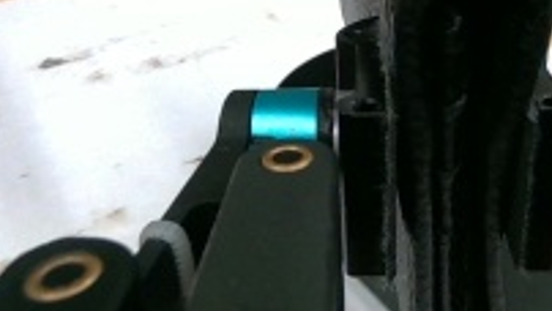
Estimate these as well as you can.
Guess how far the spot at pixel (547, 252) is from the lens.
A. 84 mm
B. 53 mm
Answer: A
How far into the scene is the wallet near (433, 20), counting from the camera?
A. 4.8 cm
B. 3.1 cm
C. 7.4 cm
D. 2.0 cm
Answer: C
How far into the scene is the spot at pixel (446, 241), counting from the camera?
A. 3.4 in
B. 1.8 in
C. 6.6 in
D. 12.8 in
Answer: A
